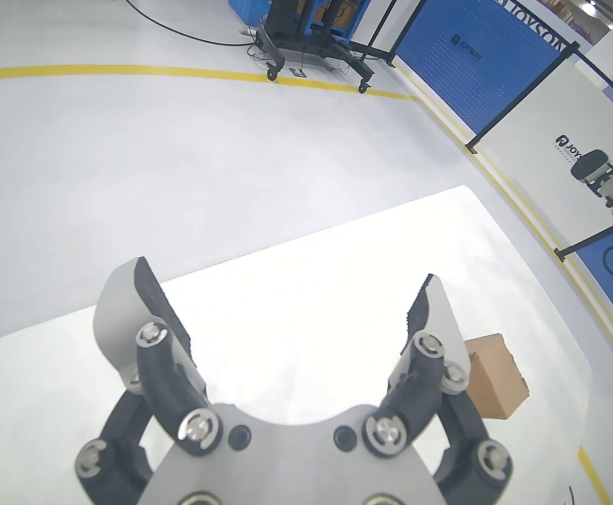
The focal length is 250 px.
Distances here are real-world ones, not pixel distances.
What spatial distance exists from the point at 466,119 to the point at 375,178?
1977 mm

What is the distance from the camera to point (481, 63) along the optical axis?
2498 mm

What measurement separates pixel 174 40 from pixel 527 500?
244.1cm

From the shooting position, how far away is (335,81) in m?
2.228

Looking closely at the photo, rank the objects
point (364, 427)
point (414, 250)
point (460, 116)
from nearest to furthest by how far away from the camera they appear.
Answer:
point (364, 427) < point (414, 250) < point (460, 116)

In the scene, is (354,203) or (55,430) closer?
(55,430)

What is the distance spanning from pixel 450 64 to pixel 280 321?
3.630m

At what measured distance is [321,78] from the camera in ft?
7.035

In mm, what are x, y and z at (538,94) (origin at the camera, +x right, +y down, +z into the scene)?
(2138, -1458, 2217)

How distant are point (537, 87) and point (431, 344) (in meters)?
3.360

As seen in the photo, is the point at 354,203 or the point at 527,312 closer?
the point at 527,312

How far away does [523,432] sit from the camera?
14.63 inches

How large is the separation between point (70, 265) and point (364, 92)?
103.12 inches

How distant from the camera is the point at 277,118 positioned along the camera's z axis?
1.564m

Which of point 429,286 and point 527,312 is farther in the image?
point 527,312

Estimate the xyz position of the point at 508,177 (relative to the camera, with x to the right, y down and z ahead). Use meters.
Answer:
(2.130, -0.789, 2.623)

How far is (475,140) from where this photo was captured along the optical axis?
2.738 metres

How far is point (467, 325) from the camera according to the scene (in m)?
0.428

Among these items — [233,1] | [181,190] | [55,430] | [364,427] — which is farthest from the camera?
[233,1]

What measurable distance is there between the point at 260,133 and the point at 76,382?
1.464m

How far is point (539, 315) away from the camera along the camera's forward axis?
561 millimetres

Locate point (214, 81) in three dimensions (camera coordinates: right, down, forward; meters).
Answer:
(-0.556, -1.038, 1.480)

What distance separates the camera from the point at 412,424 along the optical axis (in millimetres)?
63
